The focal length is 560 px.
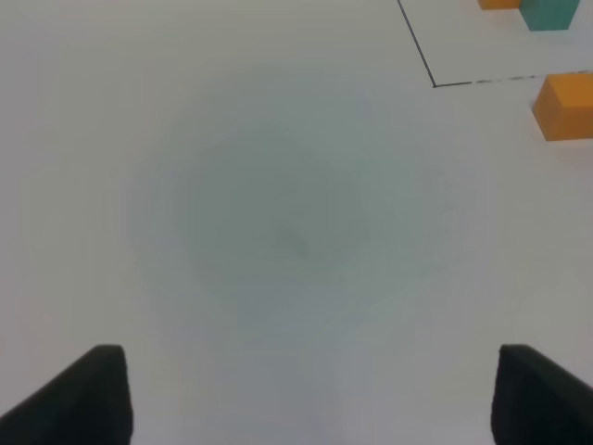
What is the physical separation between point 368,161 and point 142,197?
7.34 inches

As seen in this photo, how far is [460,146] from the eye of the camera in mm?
482

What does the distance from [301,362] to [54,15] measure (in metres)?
0.451

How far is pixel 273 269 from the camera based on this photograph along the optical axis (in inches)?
16.11

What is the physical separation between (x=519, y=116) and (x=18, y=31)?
49.0cm

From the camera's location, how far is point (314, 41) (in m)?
0.564

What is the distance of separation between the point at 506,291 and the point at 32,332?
0.324 m

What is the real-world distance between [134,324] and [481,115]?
0.341 metres

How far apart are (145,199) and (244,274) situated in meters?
0.106

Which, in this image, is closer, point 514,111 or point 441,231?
point 441,231

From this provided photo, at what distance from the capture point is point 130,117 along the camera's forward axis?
1.640ft

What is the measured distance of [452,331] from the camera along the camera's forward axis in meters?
0.381

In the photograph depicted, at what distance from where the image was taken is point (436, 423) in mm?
345

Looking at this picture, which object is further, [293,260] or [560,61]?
[560,61]

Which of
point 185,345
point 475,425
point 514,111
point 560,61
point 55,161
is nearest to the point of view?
point 475,425

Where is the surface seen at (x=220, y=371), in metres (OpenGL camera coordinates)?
(-0.048, -0.098, -0.363)

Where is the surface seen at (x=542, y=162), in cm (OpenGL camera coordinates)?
(20.5, 4.7, -47.2)

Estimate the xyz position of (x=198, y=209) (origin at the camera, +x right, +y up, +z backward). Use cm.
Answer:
(-7.6, 0.8, -44.1)

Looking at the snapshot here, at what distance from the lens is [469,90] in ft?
1.718

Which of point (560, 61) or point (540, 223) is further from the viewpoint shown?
point (560, 61)

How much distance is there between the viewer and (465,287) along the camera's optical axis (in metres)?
0.402

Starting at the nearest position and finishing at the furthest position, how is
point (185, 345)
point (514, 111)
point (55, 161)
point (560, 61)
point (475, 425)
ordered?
point (475, 425)
point (185, 345)
point (55, 161)
point (514, 111)
point (560, 61)

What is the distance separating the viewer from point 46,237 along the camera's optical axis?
424mm
